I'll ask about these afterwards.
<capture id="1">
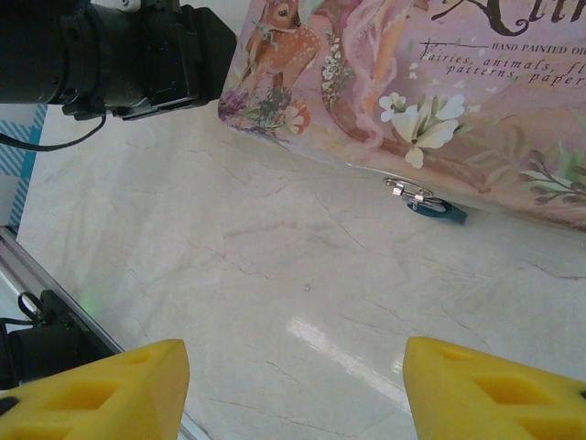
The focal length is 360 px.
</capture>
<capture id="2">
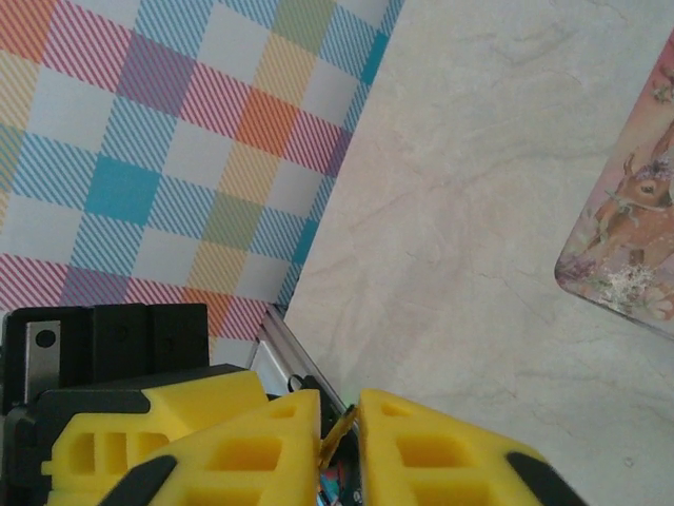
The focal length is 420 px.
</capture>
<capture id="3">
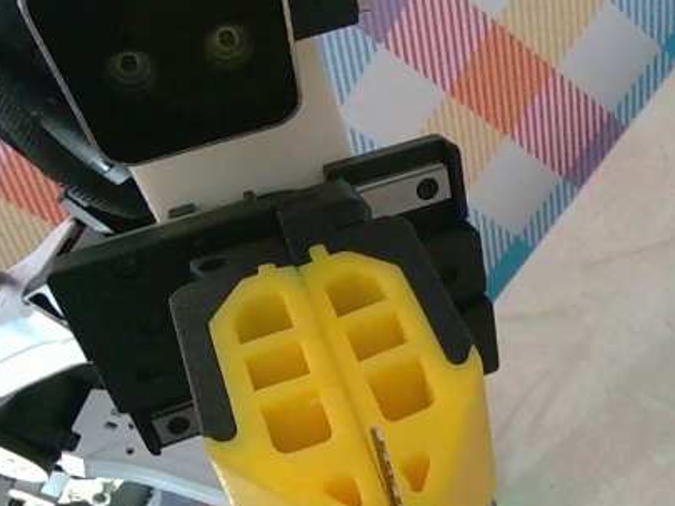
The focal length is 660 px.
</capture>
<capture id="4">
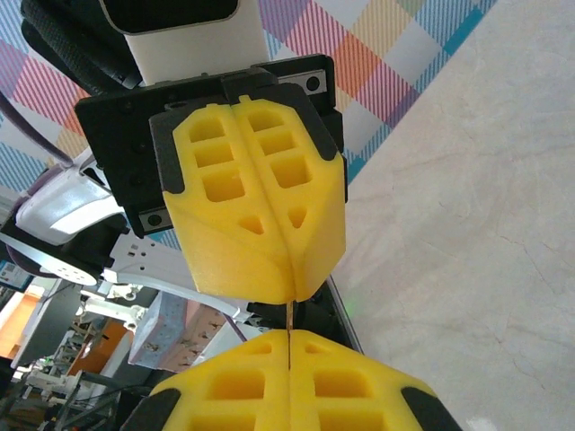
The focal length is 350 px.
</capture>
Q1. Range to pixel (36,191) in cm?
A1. 36.2 cm

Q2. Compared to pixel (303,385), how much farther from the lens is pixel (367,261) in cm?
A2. 49.2 cm

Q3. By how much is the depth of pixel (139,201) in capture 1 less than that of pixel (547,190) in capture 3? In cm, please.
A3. 36.8 cm

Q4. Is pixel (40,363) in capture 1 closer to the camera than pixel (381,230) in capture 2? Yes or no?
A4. yes

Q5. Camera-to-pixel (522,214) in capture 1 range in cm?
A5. 13.0 cm

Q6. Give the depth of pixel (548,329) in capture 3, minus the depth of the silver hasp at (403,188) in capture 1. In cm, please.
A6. 44.4 cm

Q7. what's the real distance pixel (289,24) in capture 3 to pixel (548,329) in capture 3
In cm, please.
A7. 53.8 cm

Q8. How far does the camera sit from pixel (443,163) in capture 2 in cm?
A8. 48.0 cm

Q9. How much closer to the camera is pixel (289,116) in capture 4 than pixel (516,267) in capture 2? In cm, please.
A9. 26.1 cm

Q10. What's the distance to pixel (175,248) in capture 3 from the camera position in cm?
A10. 14.7 cm

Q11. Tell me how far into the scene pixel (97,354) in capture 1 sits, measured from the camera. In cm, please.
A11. 40.4 cm

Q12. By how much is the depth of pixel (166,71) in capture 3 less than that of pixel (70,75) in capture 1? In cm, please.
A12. 5.7 cm

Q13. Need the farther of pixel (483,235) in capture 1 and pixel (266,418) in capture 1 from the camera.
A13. pixel (266,418) in capture 1

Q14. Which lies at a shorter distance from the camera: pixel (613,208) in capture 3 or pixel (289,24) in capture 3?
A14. pixel (289,24) in capture 3

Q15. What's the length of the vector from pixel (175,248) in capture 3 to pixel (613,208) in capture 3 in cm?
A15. 55.7 cm

